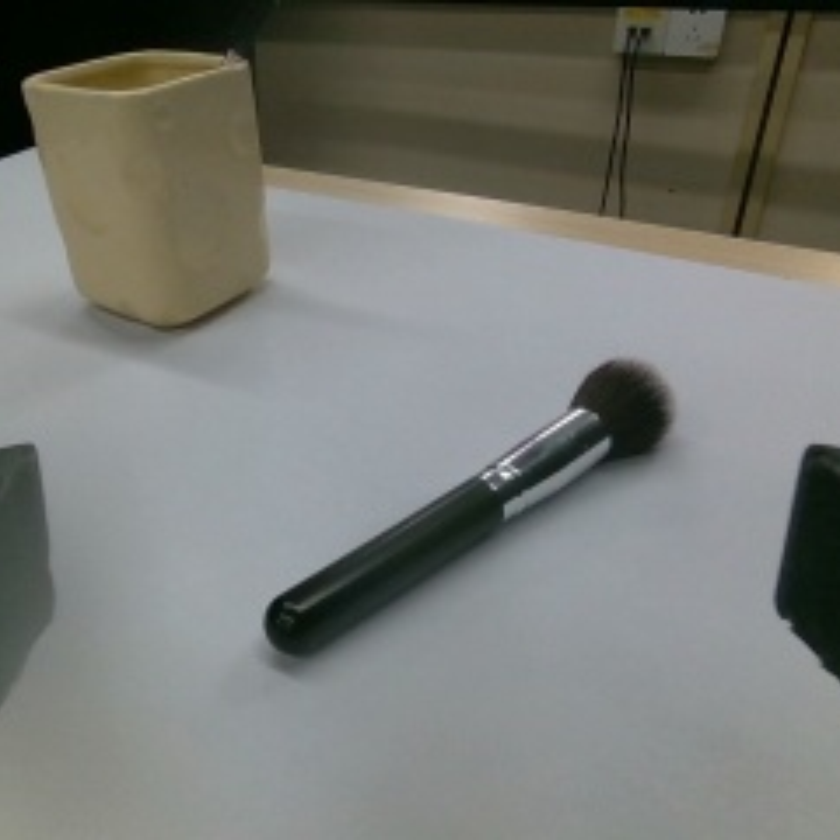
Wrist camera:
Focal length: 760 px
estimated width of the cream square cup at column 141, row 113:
0.098 m.
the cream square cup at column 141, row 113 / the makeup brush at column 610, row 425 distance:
0.215 m.
